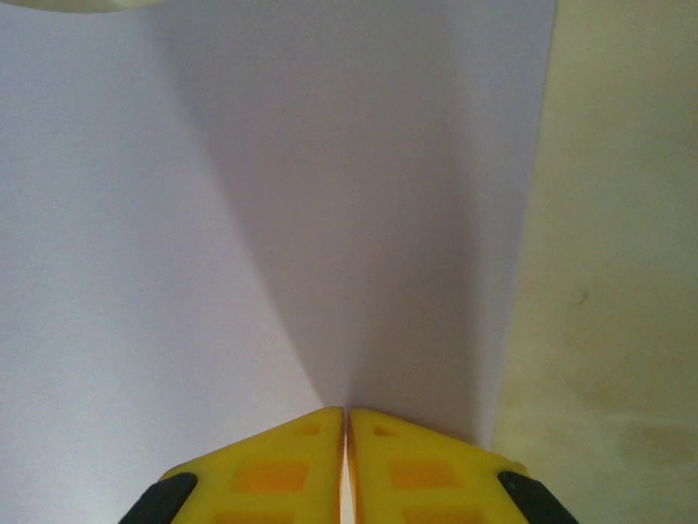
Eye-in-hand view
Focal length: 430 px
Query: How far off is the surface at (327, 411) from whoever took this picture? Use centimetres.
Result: 8.6 centimetres.
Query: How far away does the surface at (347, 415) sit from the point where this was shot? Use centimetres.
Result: 9.0 centimetres.
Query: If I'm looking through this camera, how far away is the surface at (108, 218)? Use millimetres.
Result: 116 millimetres.
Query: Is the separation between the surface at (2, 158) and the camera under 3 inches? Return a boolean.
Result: False
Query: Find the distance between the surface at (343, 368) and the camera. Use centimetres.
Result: 9.1 centimetres.
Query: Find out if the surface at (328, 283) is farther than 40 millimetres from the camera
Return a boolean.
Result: True
